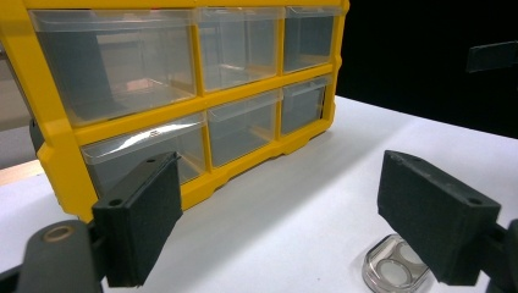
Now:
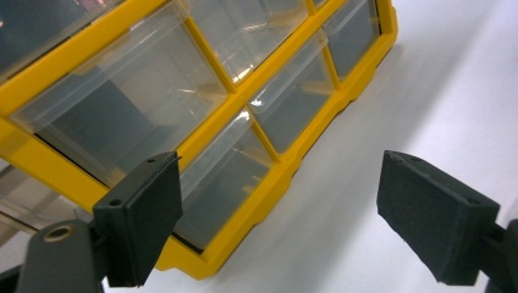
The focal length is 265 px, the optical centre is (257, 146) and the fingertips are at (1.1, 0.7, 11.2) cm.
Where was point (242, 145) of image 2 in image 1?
[183, 150]
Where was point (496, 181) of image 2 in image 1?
[359, 233]
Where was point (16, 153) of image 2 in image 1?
[14, 37]
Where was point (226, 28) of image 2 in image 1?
[211, 60]
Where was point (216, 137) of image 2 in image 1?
[169, 122]
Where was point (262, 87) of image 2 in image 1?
[224, 103]
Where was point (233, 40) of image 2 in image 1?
[212, 69]
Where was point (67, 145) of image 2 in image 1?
[53, 59]
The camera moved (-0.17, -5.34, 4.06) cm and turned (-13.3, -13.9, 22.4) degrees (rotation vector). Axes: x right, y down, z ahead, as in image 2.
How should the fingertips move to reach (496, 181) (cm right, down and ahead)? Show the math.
In image 1: (359, 233)
Lens distortion: small
Without the rotation = (359, 233) rotated by (13.3, 13.9, -22.4) degrees = (453, 114)
Disparity in y = 114 - 181 = -67 px
Pixels from centre = 114 - 146 = -32 px
Depth = (focal length * move down - pixels from centre * move ahead) / disparity = (265 * (-5.34) - (-32) * 4.06) / (-67) = (-1415.1 - (-129.92)) / (-67) = -1285.18 / (-67) = 19.2 cm
Right of the camera: about 17.5 cm
Down from the camera: about 2.6 cm
Offset = (right, down, depth) - fingertips = (17.5, 2.6, 19.2) - (1.1, 0.7, 11.2) = (16.4, 1.9, 8.0) cm
Between the fingers? no
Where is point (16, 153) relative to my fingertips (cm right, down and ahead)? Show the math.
In image 1: (14, 37)
Lens distortion: small
Without the rotation = (14, 37) rotated by (13.3, 13.9, -22.4) degrees = (69, 71)
Disparity in y = 71 - 153 = -82 px
Pixels from centre = 71 - 146 = -75 px
Depth = (focal length * move down - pixels from centre * move ahead) / disparity = (265 * (-5.34) - (-75) * 4.06) / (-82) = (-1415.1 - (-304.5)) / (-82) = -1110.6 / (-82) = 13.5 cm
Right of the camera = (x - centre x) * depth / focal length = (16 - 257) * 13.5 / 265 = -12.3 cm
Down from the camera = (y - centre y) * depth / focal length = (153 - 146) * 13.5 / 265 = 0.4 cm
Offset = (right, down, depth) - fingertips = (-12.3, 0.4, 13.5) - (1.1, 0.7, 11.2) = (-13.4, -0.3, 2.3) cm
Between the fingers? no
